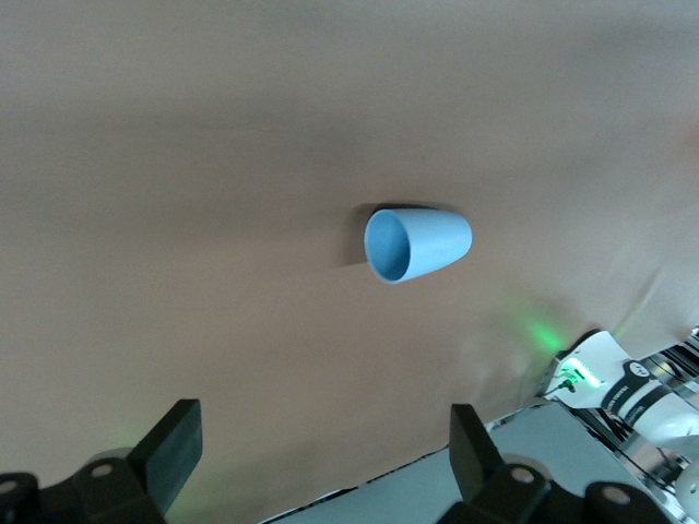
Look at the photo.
Work out how far the gripper fingertips are from the light blue cup. Give it in centimetres.
31.7 cm
